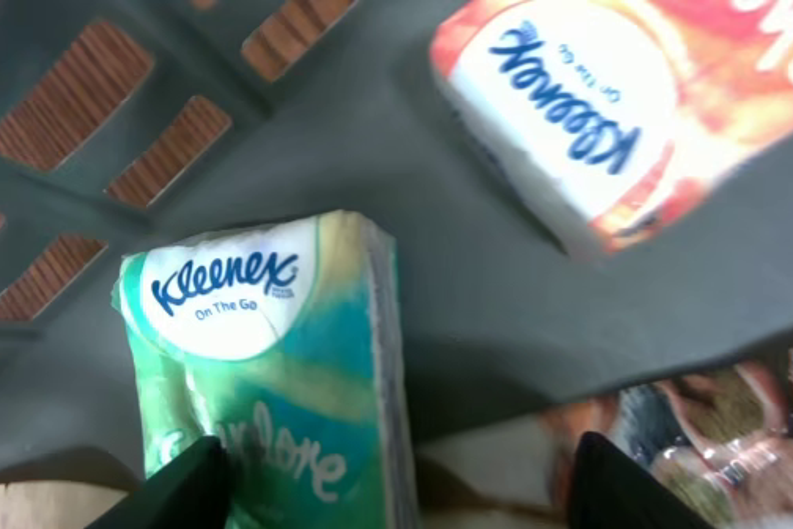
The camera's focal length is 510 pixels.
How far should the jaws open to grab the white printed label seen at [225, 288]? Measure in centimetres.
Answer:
About 2 centimetres, judging by the image.
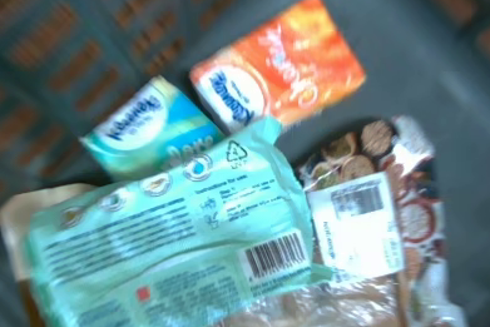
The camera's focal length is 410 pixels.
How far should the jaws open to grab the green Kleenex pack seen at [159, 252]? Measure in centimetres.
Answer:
About 7 centimetres, judging by the image.
